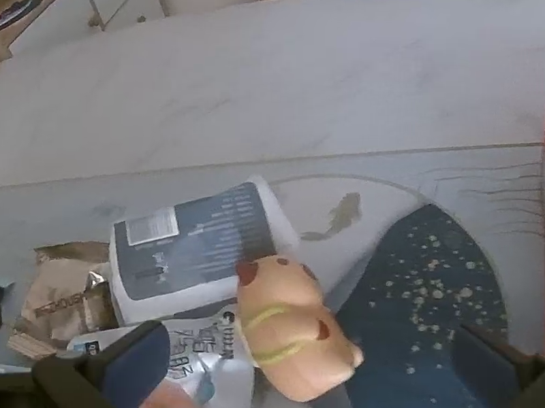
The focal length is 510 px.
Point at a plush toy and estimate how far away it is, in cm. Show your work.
Position in the image: (298, 345)
Edge pixels: (249, 262), (329, 389)
Size in pixels = √((329 - 249)² + (389 - 262)²) = 150 px
Physical size ≈ 7.4 cm
Depth = focal length × physical size / size in pixels = 510 × 7.4 / 150 = 25.2 cm
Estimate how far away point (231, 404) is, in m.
0.249
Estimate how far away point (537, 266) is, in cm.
28.8
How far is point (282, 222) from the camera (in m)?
0.286
